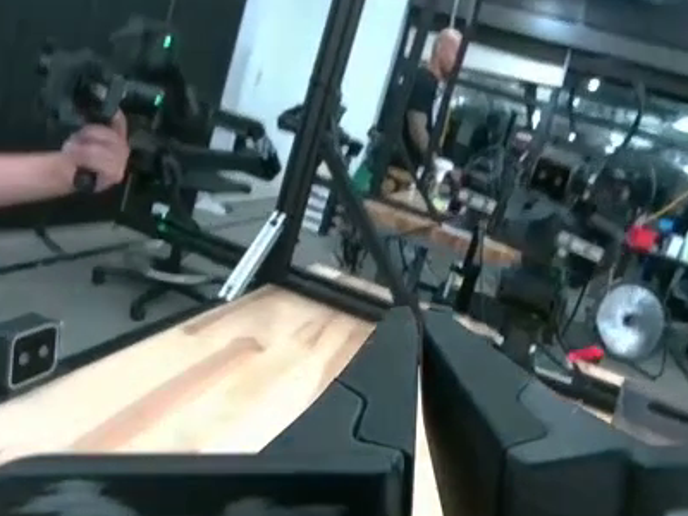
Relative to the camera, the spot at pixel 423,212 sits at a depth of 2.0 m.
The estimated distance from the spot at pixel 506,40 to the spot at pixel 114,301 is 3.1 m.
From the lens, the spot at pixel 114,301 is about 2.5 m away.
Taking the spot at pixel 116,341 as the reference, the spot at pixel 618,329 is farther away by 2.8 m.
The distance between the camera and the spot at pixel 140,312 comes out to 2.4 m.
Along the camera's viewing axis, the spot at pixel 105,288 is 2.6 m out.
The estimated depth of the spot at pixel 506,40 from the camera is 3.9 m.
